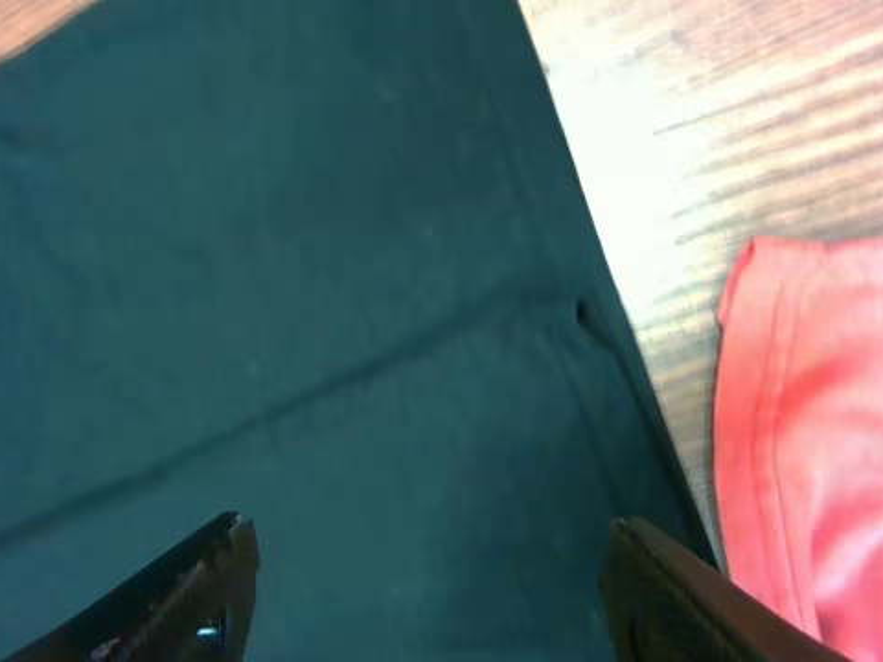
To reach the black garment located at [225, 267], the hand has to go left.
The black garment located at [225, 267] sits 0.240 m from the camera.
